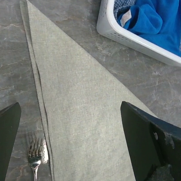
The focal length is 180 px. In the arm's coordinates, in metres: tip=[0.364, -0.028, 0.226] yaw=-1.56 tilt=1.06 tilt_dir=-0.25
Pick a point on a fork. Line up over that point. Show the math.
Fork: pixel (34, 154)
Spot straight below the gripper: (25, 106)
Offset right in the picture ≈ 0.020 m
Offset up in the picture ≈ -0.092 m
Picture right, in the arm's axes = (cos(yaw), sin(yaw)) = (cos(-1.56), sin(-1.56)) = (0.011, -1.000)
Picture up, in the arm's axes = (-sin(yaw), cos(yaw)) = (1.000, 0.011)
Move = offset right × picture right + offset up × picture up = 0.020 × (0.011, -1.000) + (-0.092) × (1.000, 0.011) = (-0.092, -0.021) m
New position = tip + move = (0.364, -0.028) + (-0.092, -0.021) = (0.272, -0.049) m
Length of the move = √((-0.092)² + (-0.021)²) = 0.094 m
Already lined up (within 0.02 m)? 0.094 ≥ 0.02, so no
